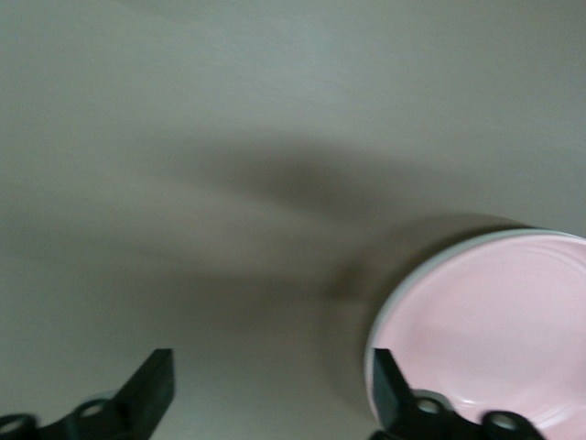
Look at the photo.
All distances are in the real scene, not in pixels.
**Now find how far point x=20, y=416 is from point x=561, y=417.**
It comes to 14.1 in.

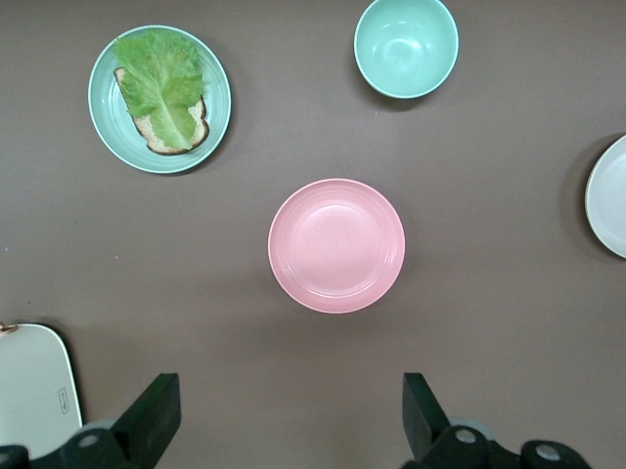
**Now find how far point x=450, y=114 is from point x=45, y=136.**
It comes to 23.4 in.

